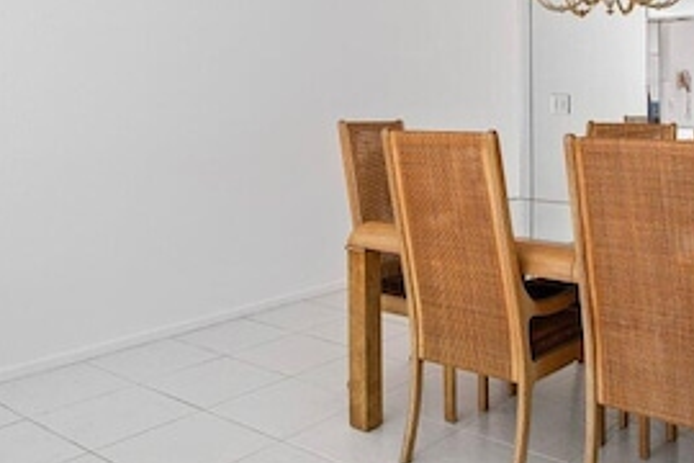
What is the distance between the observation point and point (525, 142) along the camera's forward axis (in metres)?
4.88

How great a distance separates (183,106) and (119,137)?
347mm

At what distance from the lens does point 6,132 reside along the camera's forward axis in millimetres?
3270

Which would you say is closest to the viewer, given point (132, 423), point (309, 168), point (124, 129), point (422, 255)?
point (422, 255)

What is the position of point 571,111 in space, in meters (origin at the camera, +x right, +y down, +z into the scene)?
(1.63, -0.86, 5.08)

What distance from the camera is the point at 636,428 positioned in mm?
2557

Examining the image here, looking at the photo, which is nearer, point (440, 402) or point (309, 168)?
point (440, 402)

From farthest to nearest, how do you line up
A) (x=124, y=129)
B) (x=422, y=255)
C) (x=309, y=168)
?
(x=309, y=168) > (x=124, y=129) > (x=422, y=255)

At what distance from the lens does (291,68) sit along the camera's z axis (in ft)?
13.7

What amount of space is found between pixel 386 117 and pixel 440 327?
101 inches

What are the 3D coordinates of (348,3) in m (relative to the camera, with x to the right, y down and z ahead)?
(0.01, -1.38, 4.38)

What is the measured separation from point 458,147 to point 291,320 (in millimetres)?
2235

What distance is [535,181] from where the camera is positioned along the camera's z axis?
492cm

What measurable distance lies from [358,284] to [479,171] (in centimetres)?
80

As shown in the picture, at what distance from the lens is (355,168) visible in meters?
2.77

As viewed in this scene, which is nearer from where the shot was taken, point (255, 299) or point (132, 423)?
point (132, 423)

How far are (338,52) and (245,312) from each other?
1.55m

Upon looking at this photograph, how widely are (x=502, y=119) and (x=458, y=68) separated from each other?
60 cm

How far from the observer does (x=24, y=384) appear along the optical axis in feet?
11.1

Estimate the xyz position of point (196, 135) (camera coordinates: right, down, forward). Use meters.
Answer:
(-0.72, -0.50, 3.85)

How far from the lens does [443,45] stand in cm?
493

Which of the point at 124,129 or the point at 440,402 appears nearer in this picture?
the point at 440,402

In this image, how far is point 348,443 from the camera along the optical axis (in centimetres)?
260
